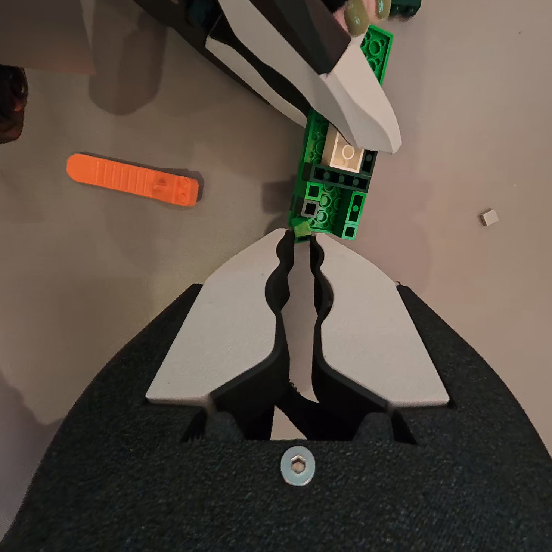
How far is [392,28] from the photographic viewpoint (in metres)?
0.152

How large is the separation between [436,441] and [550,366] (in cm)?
21.6

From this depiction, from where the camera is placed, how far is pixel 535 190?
0.550 feet

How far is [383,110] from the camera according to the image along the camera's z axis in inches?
4.37

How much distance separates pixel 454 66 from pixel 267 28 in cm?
12.8

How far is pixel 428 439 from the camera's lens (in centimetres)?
5.6

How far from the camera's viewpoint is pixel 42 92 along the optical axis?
0.174m

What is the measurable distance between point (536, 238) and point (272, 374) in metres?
0.201

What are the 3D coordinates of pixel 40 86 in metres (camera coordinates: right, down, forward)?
(-0.128, -0.106, 0.173)

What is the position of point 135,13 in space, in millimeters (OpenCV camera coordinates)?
(-74, -141, 160)

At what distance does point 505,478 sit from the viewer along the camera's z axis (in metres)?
0.050

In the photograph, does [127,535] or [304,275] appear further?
[304,275]

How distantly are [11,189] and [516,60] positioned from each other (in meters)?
0.301

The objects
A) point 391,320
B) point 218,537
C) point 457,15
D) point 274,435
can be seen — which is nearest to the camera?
point 218,537

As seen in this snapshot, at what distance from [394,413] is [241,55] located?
14.0 centimetres

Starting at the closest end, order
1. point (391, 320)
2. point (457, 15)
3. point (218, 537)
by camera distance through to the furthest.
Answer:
1. point (218, 537)
2. point (391, 320)
3. point (457, 15)

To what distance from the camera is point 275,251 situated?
110mm

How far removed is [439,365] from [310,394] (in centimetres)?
15.8

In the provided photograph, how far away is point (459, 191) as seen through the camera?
0.562ft

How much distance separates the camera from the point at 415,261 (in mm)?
184

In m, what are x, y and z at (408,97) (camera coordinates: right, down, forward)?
(0.077, -0.103, 0.160)
